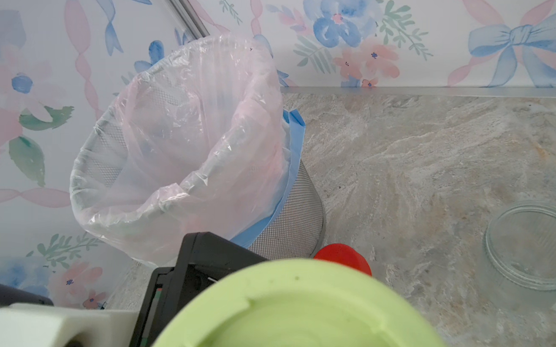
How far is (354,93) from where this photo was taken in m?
0.652

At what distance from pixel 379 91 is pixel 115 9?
1.944ft

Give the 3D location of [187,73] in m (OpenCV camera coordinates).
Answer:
(-0.130, -0.133, 0.446)

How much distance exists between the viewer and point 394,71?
600 mm

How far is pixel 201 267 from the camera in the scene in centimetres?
14.1

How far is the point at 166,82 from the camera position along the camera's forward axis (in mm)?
452

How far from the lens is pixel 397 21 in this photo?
0.525 metres

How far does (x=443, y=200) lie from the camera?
1.387 feet

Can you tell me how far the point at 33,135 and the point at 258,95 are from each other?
533 millimetres

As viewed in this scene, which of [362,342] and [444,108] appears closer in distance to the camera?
[362,342]

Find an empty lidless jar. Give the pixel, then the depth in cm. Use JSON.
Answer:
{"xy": [540, 251], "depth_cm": 24.1}

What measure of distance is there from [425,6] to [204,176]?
0.469 meters

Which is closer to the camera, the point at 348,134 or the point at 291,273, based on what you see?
the point at 291,273

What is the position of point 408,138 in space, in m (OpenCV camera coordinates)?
(0.244, -0.059, 0.516)

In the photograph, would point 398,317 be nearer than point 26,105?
Yes

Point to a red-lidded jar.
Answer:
(343, 256)

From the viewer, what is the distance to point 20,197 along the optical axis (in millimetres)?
571

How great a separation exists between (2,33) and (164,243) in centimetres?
52.3

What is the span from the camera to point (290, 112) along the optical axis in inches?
14.96
